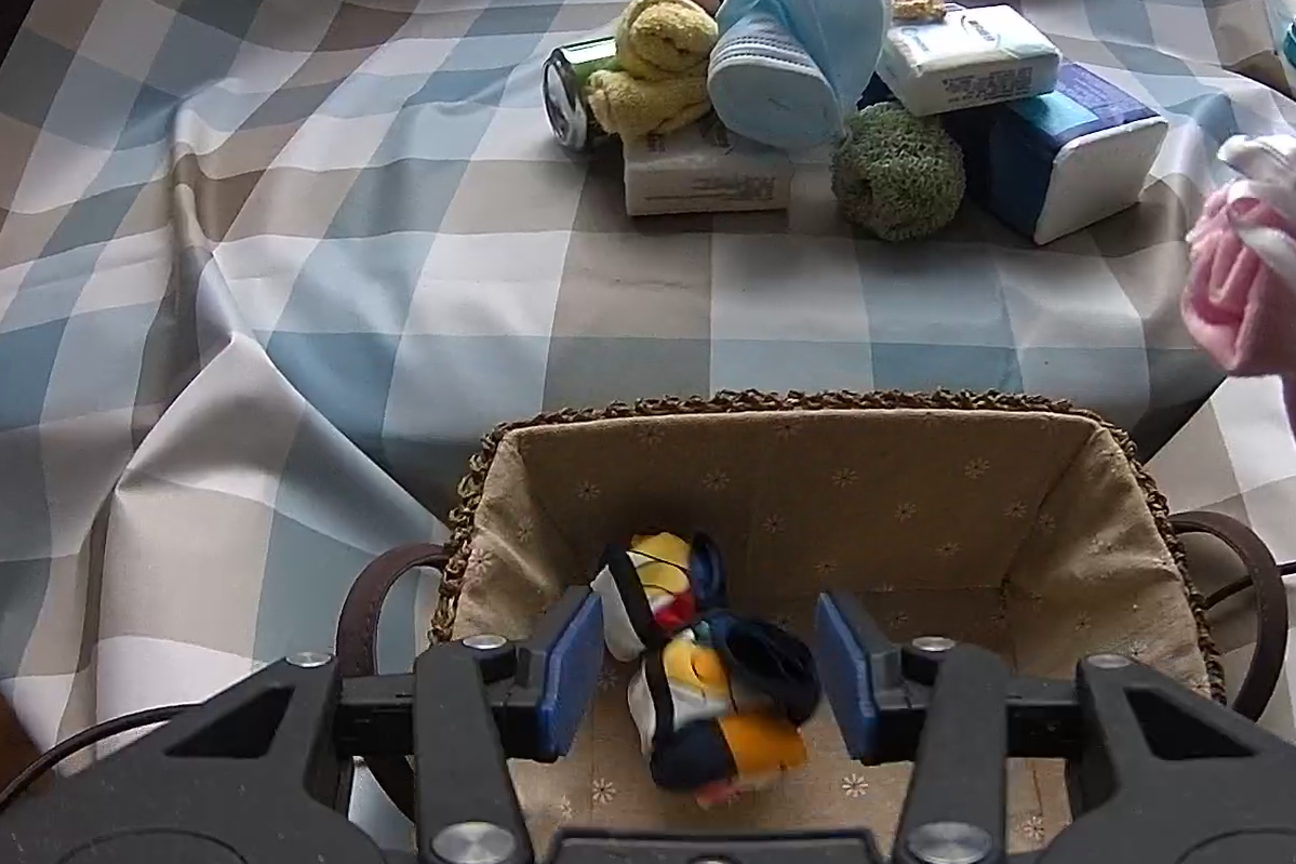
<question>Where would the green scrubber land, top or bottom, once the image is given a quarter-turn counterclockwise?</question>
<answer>top</answer>
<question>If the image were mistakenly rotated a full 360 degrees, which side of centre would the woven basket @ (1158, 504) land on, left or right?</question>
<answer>right</answer>
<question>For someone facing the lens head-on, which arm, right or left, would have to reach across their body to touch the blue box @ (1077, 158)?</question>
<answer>right</answer>
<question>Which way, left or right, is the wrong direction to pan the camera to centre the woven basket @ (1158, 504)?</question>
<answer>left</answer>
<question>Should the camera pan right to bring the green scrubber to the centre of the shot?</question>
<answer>yes</answer>
